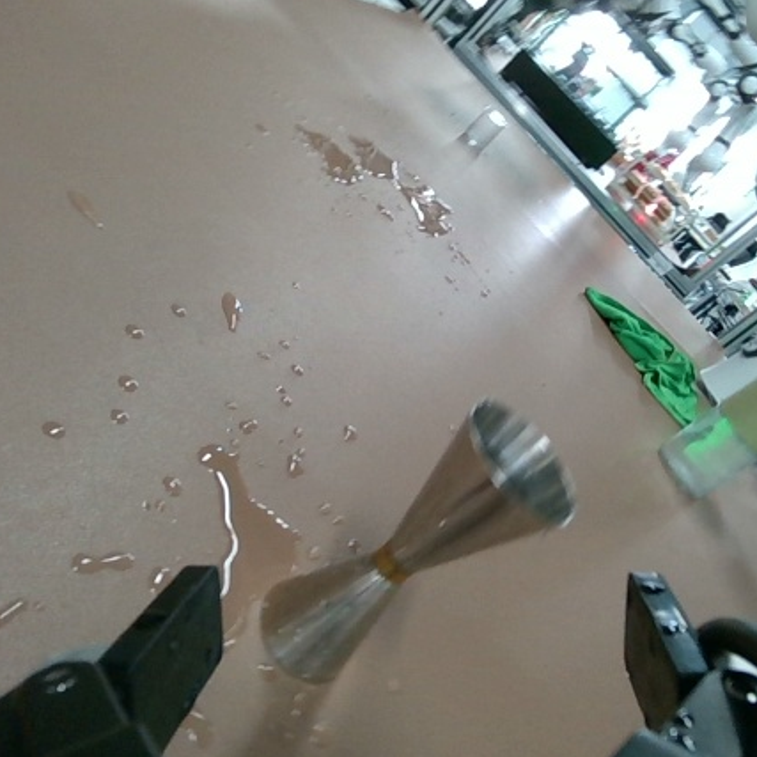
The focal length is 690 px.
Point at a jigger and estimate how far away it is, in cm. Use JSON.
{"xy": [500, 488], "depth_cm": 20.4}
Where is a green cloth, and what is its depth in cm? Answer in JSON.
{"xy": [669, 373], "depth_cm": 99.2}
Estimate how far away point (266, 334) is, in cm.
37.1
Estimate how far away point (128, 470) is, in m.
0.25
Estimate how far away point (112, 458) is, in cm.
25.0
